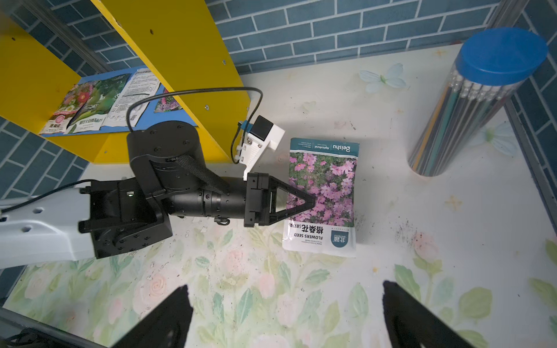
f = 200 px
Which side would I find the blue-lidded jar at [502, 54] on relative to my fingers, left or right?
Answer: Right for the blue-lidded jar at [502, 54].
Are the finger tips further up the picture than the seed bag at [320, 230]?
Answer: No.
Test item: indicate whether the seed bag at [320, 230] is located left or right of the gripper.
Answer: Right for the seed bag at [320, 230].
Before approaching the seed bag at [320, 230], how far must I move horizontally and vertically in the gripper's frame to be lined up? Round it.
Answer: Move 6 centimeters right and 11 centimeters down.
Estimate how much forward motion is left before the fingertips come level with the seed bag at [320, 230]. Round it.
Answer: Approx. 17 centimeters.
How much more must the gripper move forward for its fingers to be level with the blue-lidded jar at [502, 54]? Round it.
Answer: I'd say 18 centimeters.
